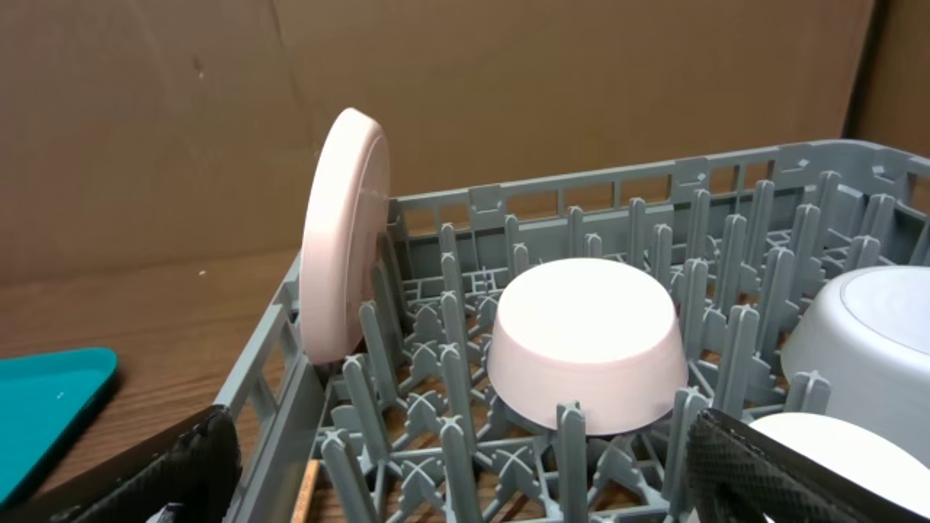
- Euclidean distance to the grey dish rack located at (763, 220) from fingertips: 0.40 meters
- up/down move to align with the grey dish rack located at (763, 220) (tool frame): down: 0.06 meters
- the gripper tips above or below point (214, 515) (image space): above
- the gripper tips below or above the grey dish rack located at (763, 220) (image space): below
